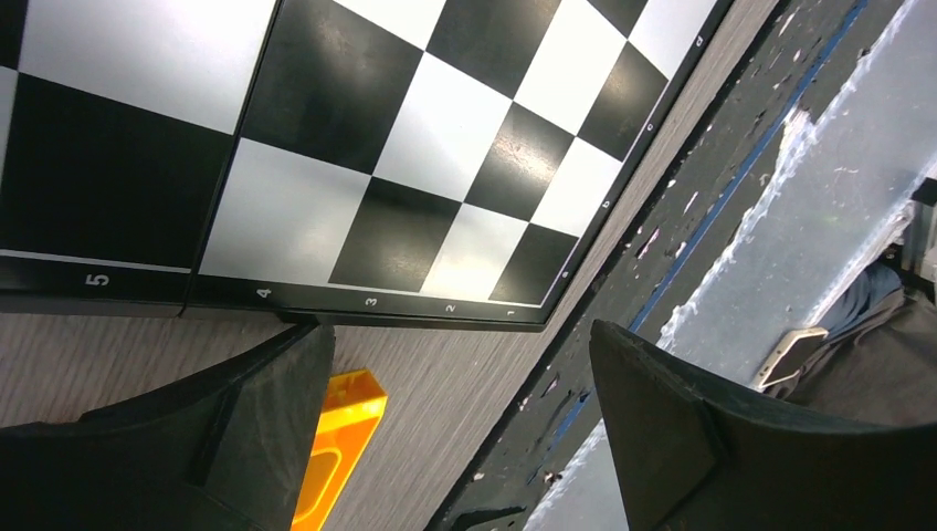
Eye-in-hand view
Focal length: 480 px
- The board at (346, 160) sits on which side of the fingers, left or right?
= left
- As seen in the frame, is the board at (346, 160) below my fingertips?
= no
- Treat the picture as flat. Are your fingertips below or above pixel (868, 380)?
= above
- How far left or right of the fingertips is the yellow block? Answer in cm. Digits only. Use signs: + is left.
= 3.6
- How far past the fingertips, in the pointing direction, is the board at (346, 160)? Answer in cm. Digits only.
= 1.3
